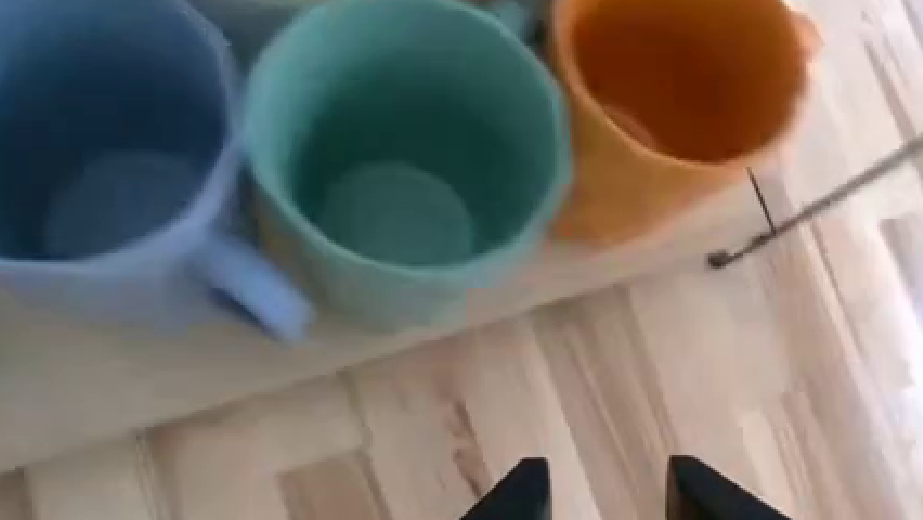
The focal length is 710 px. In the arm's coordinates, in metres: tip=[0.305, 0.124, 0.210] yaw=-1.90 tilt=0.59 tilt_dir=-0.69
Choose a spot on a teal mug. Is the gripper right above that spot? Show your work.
Teal mug: at (408, 120)
Where the gripper would land: (460, 496)
Offset right in the picture: about -0.032 m
Offset up in the picture: about 0.125 m
Picture right, in the arm's axes = (cos(yaw), sin(yaw)) = (cos(-1.90), sin(-1.90)) = (-0.323, -0.946)
Picture up, in the arm's axes = (-sin(yaw), cos(yaw)) = (0.946, -0.323)
Move = offset right * picture right + offset up * picture up = -0.032 * (-0.323, -0.946) + 0.125 * (0.946, -0.323) = (0.129, -0.010) m
Goal = tip + move = (0.305, 0.124) + (0.129, -0.010) = (0.434, 0.114) m
Distance to move = sqrt(0.129^2 + (-0.010)^2) = 0.129 m
Lined up (within 0.02 m)? 0.129 >= 0.02, so no
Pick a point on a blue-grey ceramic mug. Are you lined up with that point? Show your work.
Blue-grey ceramic mug: at (42, 102)
Where the gripper would land: (460, 496)
Offset right in the picture: about -0.139 m
Offset up in the picture: about 0.113 m
Picture right, in the arm's axes = (cos(yaw), sin(yaw)) = (cos(-1.90), sin(-1.90)) = (-0.323, -0.946)
Picture up, in the arm's axes = (-sin(yaw), cos(yaw)) = (0.946, -0.323)
Move = offset right * picture right + offset up * picture up = -0.139 * (-0.323, -0.946) + 0.113 * (0.946, -0.323) = (0.152, 0.095) m
Goal = tip + move = (0.305, 0.124) + (0.152, 0.095) = (0.457, 0.219) m
Distance to move = sqrt(0.152^2 + 0.095^2) = 0.179 m
Lined up (within 0.02 m)? 0.179 >= 0.02, so no
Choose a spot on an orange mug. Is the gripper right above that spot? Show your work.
Orange mug: at (681, 50)
Where the gripper would land: (460, 496)
Offset right in the picture: about 0.068 m
Offset up in the picture: about 0.164 m
Picture right, in the arm's axes = (cos(yaw), sin(yaw)) = (cos(-1.90), sin(-1.90)) = (-0.323, -0.946)
Picture up, in the arm's axes = (-sin(yaw), cos(yaw)) = (0.946, -0.323)
Move = offset right * picture right + offset up * picture up = 0.068 * (-0.323, -0.946) + 0.164 * (0.946, -0.323) = (0.133, -0.117) m
Goal = tip + move = (0.305, 0.124) + (0.133, -0.117) = (0.438, 0.007) m
Distance to move = sqrt(0.133^2 + (-0.117)^2) = 0.177 m
Lined up (within 0.02 m)? 0.177 >= 0.02, so no
